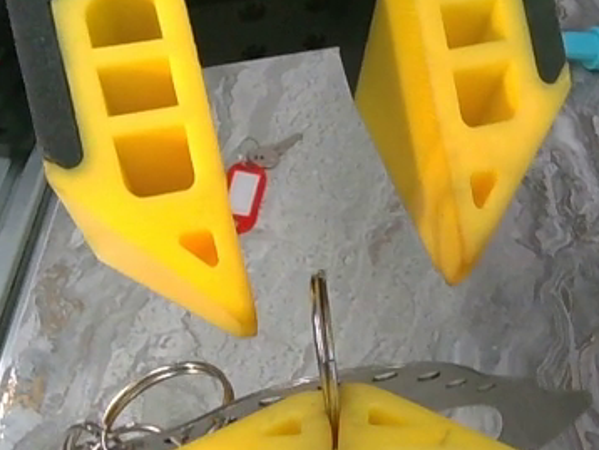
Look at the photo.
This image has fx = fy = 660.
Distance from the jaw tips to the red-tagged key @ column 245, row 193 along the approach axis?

9.9 in

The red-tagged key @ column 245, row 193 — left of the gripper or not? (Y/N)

Y

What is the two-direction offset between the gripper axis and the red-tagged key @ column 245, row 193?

1.8 in left / 3.5 in down

